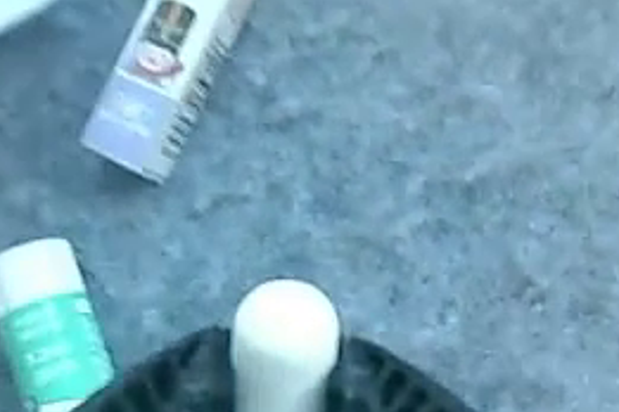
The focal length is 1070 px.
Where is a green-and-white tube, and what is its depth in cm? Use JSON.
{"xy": [46, 330], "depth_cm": 22.2}
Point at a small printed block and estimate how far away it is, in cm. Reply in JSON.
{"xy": [176, 34], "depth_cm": 23.5}
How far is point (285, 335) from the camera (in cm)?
12.1
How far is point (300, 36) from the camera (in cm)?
24.3
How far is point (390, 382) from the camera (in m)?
0.12
